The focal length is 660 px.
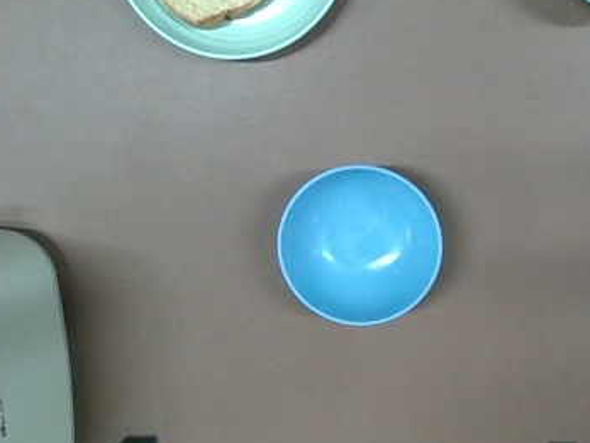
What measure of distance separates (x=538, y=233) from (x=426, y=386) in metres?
0.176

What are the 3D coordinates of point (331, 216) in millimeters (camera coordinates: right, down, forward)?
(33, -4, 578)

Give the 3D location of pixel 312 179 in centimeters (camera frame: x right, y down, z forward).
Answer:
(1.6, -3.4, 53.8)

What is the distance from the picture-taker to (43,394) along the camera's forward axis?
1.915 ft

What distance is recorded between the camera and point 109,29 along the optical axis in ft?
1.957

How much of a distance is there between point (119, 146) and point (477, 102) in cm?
31.8

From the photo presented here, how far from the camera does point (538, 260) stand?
56.6 cm

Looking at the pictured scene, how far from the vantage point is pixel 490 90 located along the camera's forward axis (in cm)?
55.0

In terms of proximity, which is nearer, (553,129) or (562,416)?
(553,129)

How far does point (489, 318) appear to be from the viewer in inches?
22.93

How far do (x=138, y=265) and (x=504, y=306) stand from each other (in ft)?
1.106

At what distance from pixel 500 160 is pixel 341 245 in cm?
15.9

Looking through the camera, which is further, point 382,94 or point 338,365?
point 338,365

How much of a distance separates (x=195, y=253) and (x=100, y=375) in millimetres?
153

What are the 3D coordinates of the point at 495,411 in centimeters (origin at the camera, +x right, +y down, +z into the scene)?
(18.8, 17.9, 59.4)

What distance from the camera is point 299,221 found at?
1.856ft

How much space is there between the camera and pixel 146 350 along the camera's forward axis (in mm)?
641

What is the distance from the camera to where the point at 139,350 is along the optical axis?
0.642 metres

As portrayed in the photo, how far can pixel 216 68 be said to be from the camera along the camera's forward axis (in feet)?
1.926

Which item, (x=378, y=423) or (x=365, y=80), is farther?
(x=378, y=423)

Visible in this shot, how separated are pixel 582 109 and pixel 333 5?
0.232m
